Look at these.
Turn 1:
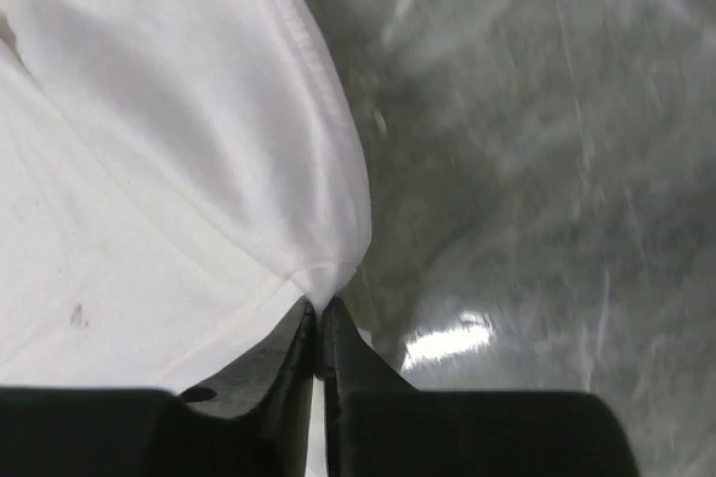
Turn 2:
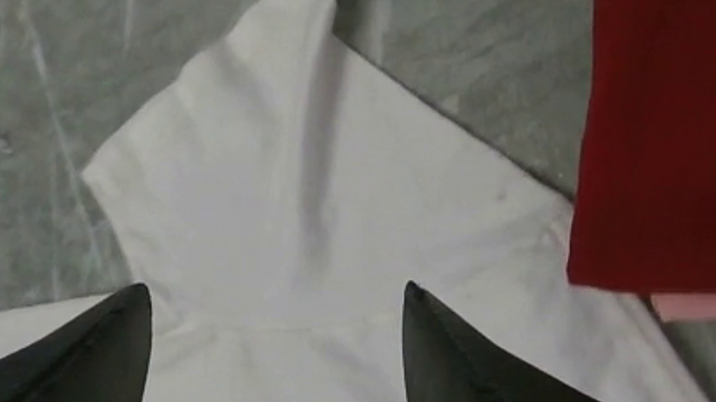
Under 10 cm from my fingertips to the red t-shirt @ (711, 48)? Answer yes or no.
No.

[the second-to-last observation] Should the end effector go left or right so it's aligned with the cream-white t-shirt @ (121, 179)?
Left.

